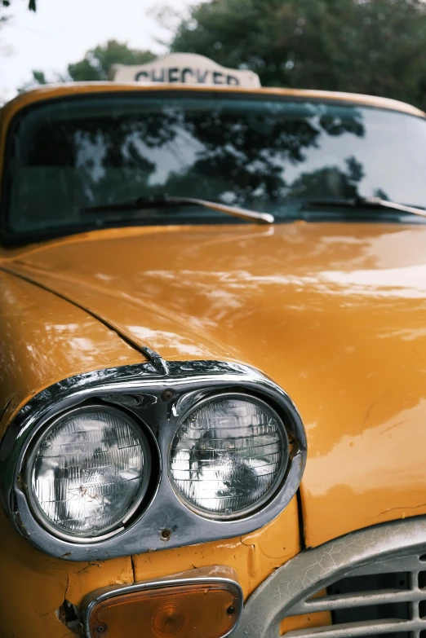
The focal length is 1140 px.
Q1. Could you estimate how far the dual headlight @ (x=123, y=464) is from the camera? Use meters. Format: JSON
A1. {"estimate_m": 1.321}

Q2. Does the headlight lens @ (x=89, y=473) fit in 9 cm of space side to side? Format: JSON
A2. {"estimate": false}

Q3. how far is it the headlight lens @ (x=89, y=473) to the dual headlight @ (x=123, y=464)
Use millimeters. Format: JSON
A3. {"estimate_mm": 41}

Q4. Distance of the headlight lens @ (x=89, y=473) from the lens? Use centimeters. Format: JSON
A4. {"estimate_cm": 131.3}

